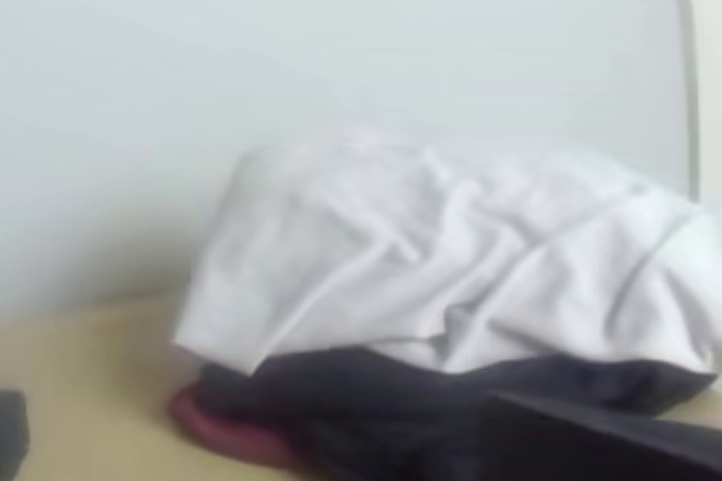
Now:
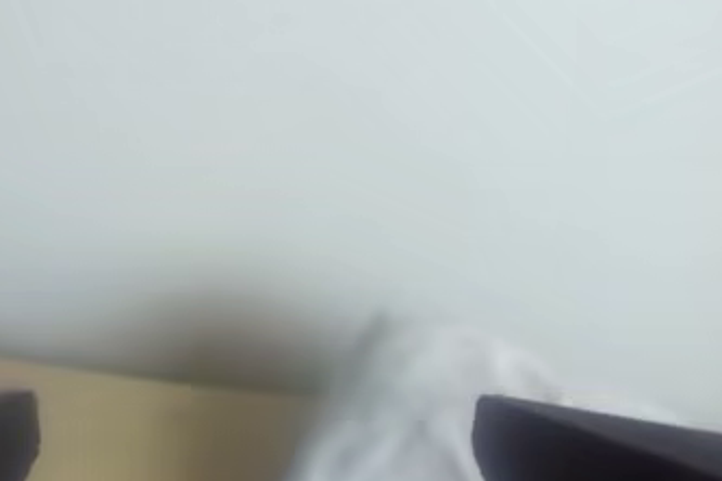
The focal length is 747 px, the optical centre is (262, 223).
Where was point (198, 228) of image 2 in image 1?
[91, 180]
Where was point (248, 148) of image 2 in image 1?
[112, 91]
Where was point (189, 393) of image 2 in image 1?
[115, 310]
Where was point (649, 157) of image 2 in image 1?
out of view
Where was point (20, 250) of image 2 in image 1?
out of view
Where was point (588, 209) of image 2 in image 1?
[438, 52]
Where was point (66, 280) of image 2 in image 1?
out of view
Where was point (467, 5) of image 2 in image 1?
out of view
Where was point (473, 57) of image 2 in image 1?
out of view
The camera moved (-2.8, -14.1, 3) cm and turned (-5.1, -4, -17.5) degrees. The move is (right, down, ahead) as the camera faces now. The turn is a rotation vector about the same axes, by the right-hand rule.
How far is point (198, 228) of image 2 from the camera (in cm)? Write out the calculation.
Match in image 1: (91, 180)
Lens distortion: small
Without the rotation = (91, 180) rotated by (5.1, 4, 17.5) degrees = (173, 73)
Disparity in y = 73 − 228 = -155 px
Pixels from centre = 73 − 223 = -150 px
Depth = (focal length × move down − pixels from centre × move ahead) / disparity = (747 × (-14.1) − (-150) × 3) / (-155) = (-10532.7 − (-450)) / (-155) = -10082.7 / (-155) = 65.0 cm
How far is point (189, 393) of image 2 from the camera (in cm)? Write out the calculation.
Match in image 1: (115, 310)
Lens distortion: small
Without the rotation = (115, 310) rotated by (5.1, 4, 17.5) degrees = (159, 204)
Disparity in y = 204 − 393 = -189 px
Pixels from centre = 204 − 223 = -19 px
Depth = (focal length × move down − pixels from centre × move ahead) / disparity = (747 × (-14.1) − (-19) × 3) / (-189) = (-10532.7 − (-57)) / (-189) = -10475.7 / (-189) = 55.4 cm
